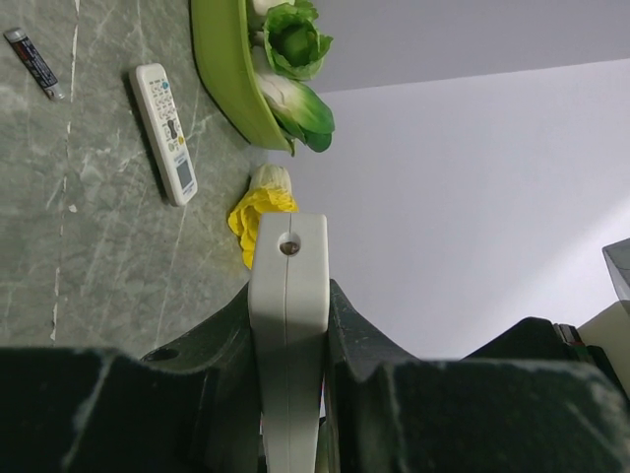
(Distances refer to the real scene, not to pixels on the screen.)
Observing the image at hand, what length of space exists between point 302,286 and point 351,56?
848 mm

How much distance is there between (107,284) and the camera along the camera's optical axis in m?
0.293

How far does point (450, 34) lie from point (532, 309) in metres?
0.600

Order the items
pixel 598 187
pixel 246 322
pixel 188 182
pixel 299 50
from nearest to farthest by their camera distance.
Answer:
pixel 246 322 → pixel 188 182 → pixel 299 50 → pixel 598 187

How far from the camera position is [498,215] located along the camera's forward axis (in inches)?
33.56

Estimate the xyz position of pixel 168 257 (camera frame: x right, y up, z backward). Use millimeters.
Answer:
(-147, -19, -390)

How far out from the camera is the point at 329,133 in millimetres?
652

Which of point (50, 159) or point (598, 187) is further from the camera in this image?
point (598, 187)

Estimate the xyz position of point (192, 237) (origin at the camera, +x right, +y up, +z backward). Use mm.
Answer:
(-142, 1, -449)

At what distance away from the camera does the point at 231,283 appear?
1.882 ft

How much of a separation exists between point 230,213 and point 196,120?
15.3cm

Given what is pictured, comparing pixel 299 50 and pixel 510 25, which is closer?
pixel 299 50

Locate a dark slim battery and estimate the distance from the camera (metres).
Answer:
(33, 61), 0.231 metres

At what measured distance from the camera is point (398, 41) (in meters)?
0.799

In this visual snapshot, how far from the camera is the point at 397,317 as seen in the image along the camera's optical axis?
83.3cm

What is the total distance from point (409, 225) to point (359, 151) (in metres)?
0.211

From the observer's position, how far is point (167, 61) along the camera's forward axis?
16.65 inches

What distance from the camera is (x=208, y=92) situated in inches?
21.02

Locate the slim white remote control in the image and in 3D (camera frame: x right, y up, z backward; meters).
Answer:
(287, 281), at (-0.007, -0.011, -0.100)
